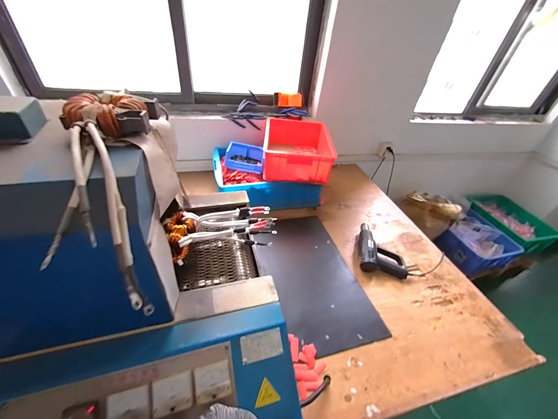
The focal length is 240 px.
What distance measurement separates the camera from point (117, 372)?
0.412 meters

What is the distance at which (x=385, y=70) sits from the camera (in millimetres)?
1343

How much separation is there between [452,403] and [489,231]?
116.9cm

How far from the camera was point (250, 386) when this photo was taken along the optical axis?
0.454m

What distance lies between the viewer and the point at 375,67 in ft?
4.414

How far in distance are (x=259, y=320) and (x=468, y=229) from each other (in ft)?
6.261

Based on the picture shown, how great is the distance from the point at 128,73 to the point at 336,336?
1.927 meters

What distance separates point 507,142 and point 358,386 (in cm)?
211.4

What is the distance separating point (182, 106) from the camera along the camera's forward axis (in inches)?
46.61

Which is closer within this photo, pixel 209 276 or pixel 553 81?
pixel 209 276

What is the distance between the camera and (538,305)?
148.0cm

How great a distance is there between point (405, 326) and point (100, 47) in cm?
207.5

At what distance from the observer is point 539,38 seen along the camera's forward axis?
1.379m

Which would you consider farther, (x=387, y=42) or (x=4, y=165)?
(x=387, y=42)

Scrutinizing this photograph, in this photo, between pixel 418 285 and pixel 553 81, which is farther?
pixel 553 81

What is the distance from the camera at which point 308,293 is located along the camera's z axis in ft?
2.704

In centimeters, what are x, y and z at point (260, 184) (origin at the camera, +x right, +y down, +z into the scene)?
(-8.1, -10.9, 103.3)

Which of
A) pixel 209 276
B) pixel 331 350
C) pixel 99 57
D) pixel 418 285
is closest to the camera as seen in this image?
pixel 209 276

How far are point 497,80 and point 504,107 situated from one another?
25.8 centimetres

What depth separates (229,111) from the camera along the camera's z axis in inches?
48.77

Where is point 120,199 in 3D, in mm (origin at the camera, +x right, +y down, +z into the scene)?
(-204, -13, 305)

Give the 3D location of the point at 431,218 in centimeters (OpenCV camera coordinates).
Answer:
(105.9, 6.2, 164.6)

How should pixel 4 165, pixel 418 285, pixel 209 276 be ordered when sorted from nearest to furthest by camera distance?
pixel 4 165, pixel 209 276, pixel 418 285
